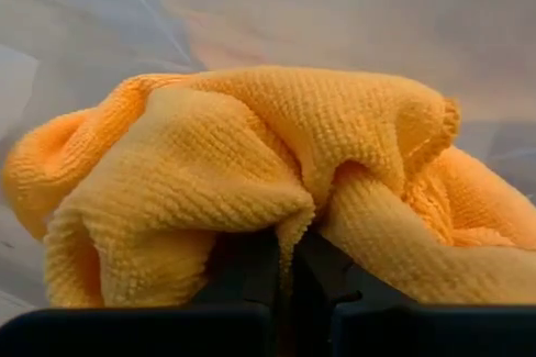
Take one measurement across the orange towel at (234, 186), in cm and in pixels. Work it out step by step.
Actual span ≈ 15.4 cm
Opposite edges: (4, 187), (508, 185)
Span in the image = √((508 - 4)² + (187 - 185)²) = 504 px
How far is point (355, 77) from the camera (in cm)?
9.2
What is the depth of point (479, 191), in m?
0.102
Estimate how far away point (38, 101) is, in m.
0.184
